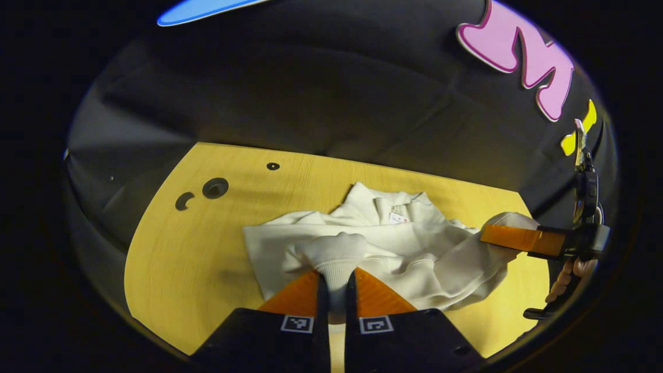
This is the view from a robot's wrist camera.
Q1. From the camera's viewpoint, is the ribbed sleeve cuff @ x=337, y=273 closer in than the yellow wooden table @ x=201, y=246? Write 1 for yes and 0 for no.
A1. 1

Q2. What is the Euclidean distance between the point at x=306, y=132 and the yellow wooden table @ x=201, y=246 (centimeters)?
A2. 27.5 cm

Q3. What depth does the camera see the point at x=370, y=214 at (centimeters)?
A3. 30.3 cm

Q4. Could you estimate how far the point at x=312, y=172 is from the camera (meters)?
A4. 0.371 m

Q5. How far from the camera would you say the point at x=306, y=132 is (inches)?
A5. 11.6 in

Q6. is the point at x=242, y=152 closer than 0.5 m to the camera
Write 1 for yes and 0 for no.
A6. 1

